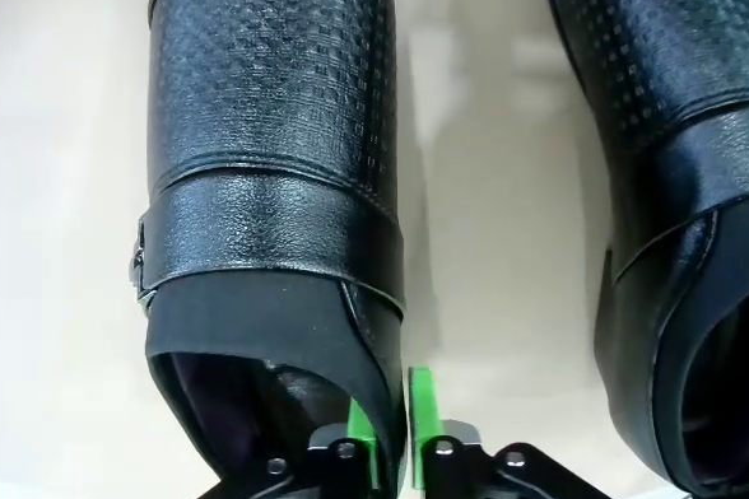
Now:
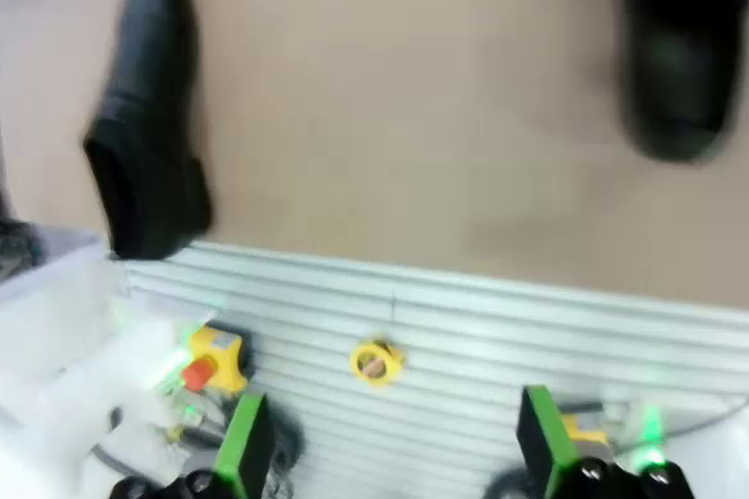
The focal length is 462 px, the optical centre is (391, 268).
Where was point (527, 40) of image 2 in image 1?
[466, 293]
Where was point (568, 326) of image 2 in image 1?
hidden
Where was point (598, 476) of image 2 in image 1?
on the gripper
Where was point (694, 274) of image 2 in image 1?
hidden
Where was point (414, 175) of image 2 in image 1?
hidden
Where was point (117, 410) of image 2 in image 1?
out of view
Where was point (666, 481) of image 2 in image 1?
on the gripper
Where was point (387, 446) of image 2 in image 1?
out of view
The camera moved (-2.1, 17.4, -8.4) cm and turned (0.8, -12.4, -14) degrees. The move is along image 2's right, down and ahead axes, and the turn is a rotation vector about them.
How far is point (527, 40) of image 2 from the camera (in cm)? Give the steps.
Same point in image 1: (466, 293)
Lens distortion: too large to triangulate
Depth ~ 26.6 cm
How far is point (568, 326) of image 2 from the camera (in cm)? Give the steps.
Same point in image 1: hidden, so can't triangulate
Depth ~ 47.2 cm
